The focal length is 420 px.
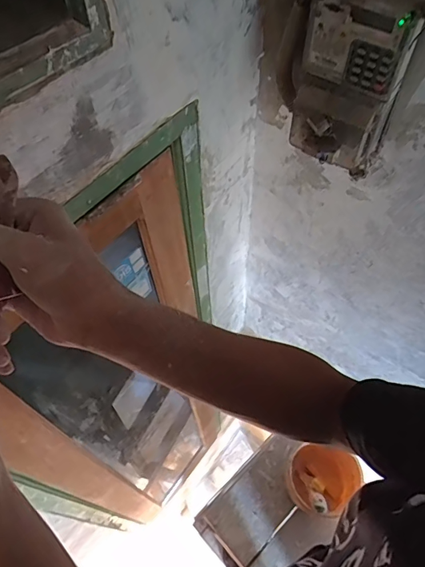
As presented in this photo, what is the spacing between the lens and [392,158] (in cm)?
54.5

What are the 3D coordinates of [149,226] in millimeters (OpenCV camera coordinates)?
(-86, -79, 575)

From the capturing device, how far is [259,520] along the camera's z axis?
3.418 feet

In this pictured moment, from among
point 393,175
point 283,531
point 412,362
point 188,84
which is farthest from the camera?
point 283,531

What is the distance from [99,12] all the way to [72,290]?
23.5 centimetres

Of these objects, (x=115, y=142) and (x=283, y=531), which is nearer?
(x=115, y=142)

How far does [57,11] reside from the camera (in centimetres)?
31.8

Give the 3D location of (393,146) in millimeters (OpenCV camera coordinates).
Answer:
(235, -178, 532)

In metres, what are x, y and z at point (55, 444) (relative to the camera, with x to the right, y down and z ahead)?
(-0.246, 0.251, 0.666)

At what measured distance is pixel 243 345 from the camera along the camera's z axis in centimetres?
35.5

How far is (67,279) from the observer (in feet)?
0.820

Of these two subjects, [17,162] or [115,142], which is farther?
[115,142]

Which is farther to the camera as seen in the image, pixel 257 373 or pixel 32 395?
pixel 32 395

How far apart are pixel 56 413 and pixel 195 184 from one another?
1.319ft

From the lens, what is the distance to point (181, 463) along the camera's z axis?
210.2cm

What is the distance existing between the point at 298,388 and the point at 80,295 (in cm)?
21.9

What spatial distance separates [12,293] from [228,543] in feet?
3.240

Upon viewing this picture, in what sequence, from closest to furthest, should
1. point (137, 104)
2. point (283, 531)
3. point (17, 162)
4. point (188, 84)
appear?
point (17, 162) < point (137, 104) < point (188, 84) < point (283, 531)

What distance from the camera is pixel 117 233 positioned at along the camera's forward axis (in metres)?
0.530

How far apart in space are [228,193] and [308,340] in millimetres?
500

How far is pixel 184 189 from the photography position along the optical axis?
1.921 ft

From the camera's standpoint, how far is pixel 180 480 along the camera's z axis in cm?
165.7

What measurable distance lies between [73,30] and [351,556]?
0.467m
